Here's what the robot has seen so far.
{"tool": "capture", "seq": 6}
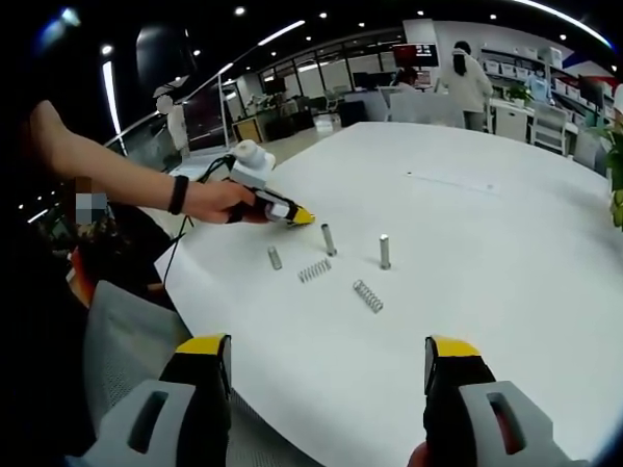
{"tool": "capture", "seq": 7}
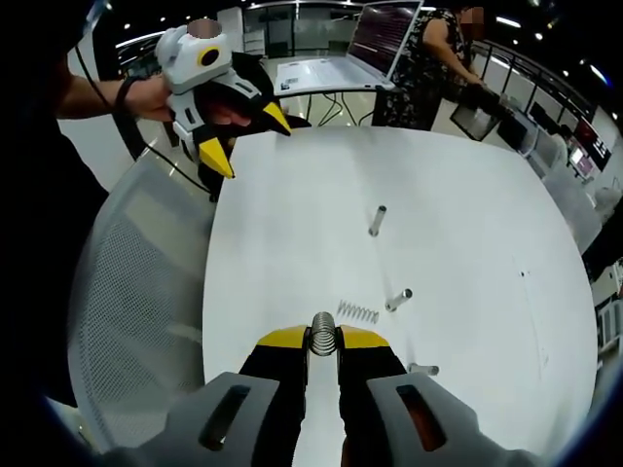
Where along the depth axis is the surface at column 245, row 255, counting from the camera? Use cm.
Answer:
28.9 cm
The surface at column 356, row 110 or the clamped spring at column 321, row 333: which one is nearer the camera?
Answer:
The clamped spring at column 321, row 333
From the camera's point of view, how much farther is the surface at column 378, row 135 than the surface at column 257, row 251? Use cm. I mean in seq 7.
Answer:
18.4 cm
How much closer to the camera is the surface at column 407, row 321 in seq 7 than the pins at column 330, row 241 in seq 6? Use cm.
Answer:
10.3 cm
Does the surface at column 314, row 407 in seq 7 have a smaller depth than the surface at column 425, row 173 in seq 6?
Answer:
Yes
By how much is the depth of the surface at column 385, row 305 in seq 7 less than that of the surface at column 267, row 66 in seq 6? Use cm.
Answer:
447.2 cm
